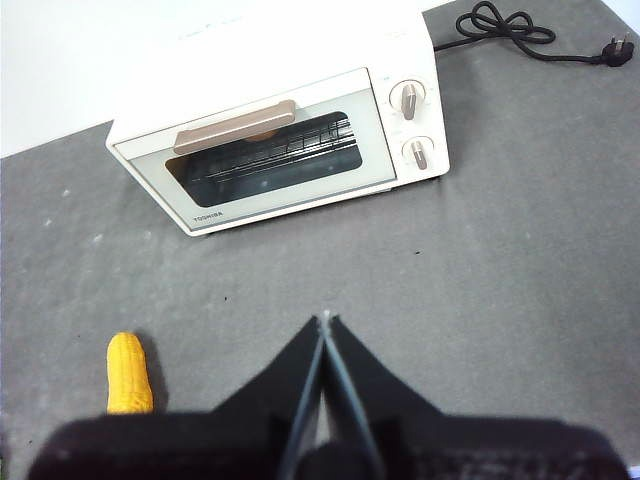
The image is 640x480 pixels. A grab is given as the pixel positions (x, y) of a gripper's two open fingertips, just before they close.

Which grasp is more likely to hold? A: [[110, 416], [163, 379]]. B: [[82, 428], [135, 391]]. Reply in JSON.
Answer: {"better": "A", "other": "finger_hits_object"}

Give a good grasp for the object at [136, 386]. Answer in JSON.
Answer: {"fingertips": [[104, 398], [166, 359]]}

